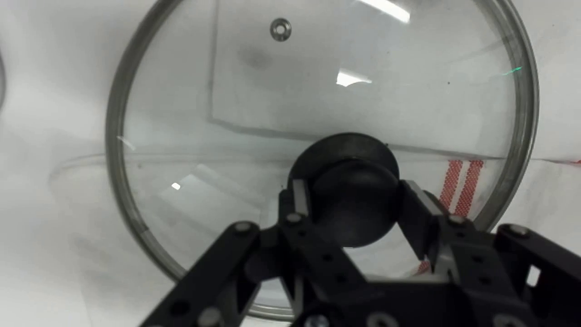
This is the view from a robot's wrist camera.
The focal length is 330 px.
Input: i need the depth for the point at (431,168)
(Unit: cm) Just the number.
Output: 22.9
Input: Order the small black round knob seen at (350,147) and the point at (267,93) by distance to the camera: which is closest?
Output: small black round knob seen at (350,147)
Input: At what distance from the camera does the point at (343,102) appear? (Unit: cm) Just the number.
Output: 20.6
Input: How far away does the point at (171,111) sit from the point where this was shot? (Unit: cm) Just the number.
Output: 20.2
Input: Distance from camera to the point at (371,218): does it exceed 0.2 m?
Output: No
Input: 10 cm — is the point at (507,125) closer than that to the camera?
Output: No
